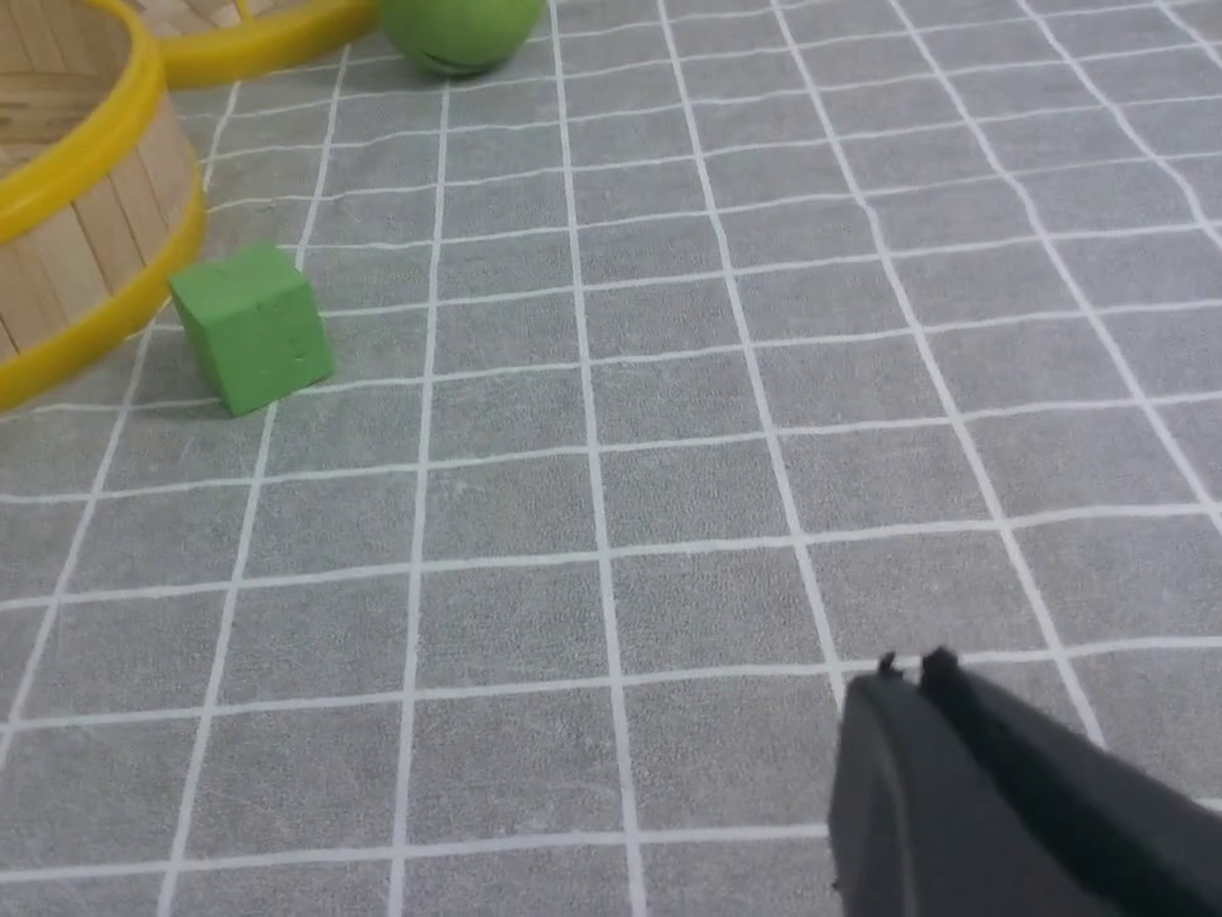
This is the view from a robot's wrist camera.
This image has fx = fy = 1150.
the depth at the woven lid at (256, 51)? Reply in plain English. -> The estimated depth of the woven lid at (256, 51) from the camera is 54.2 cm.
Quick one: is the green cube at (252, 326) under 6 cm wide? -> Yes.
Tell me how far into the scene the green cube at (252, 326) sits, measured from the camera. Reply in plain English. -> The green cube at (252, 326) has a depth from the camera of 34.0 cm.
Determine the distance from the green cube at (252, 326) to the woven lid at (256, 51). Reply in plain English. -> Measured in 3D, the distance from the green cube at (252, 326) to the woven lid at (256, 51) is 25.6 cm.
